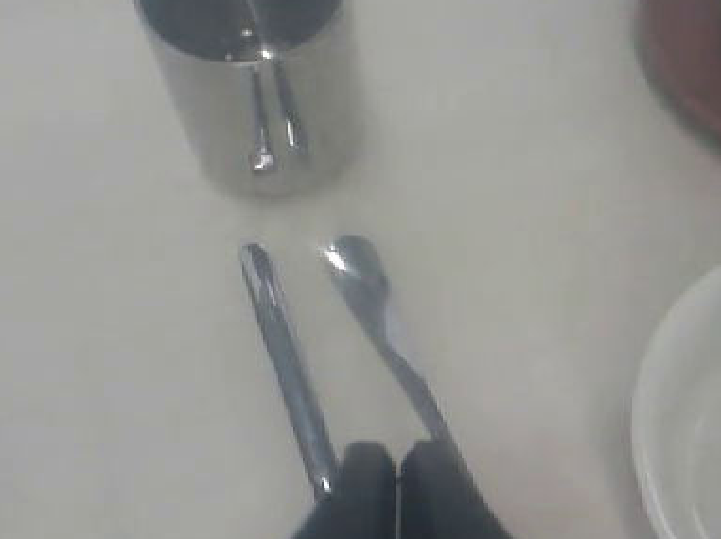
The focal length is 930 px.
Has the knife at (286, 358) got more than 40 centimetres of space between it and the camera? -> No
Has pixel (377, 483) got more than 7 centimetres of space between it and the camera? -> Yes
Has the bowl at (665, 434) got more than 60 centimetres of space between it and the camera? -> No
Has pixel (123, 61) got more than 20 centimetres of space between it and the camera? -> Yes
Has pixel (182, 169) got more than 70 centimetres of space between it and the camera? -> No
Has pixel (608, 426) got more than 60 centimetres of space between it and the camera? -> No
